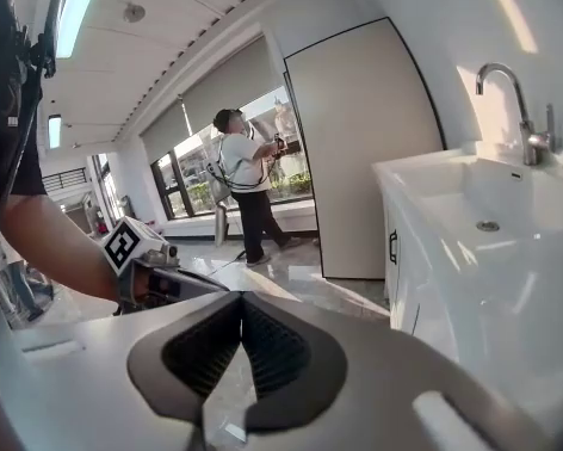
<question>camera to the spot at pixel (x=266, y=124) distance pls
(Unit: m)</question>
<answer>2.21 m</answer>
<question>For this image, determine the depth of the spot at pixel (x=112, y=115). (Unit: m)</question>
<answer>2.26 m</answer>
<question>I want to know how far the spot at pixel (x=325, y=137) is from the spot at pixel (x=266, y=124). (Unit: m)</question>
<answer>1.31 m</answer>
